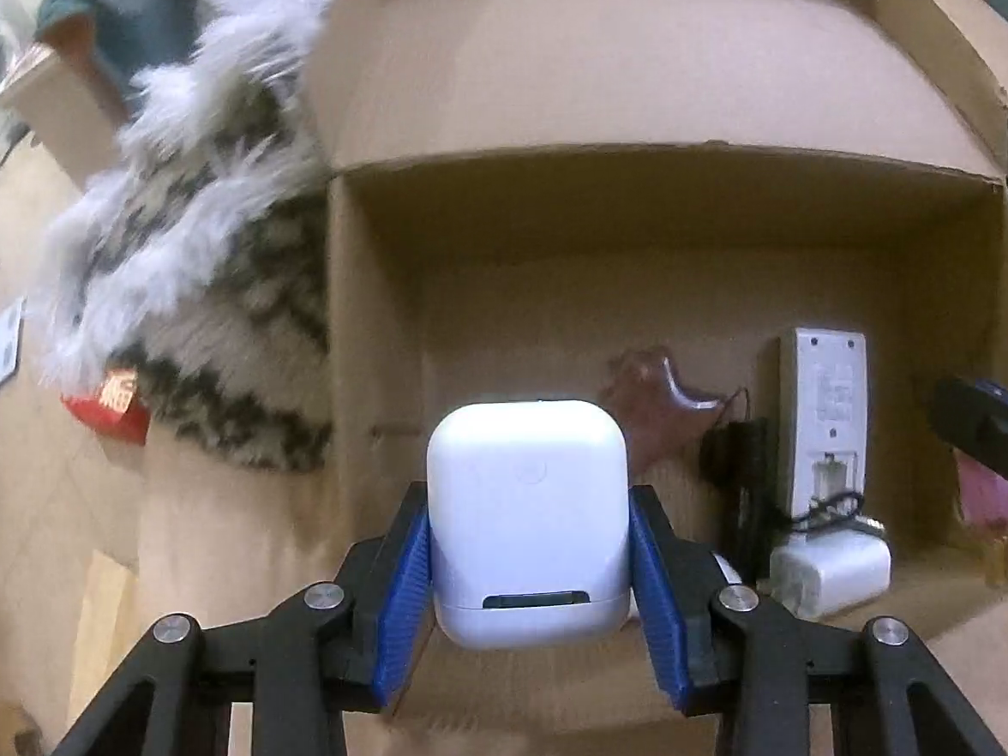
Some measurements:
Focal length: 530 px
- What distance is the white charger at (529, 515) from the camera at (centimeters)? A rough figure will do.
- about 10 cm
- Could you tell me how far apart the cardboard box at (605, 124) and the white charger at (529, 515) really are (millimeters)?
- about 124 mm
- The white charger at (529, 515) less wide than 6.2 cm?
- yes
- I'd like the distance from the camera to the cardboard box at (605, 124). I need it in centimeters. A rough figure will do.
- about 16 cm
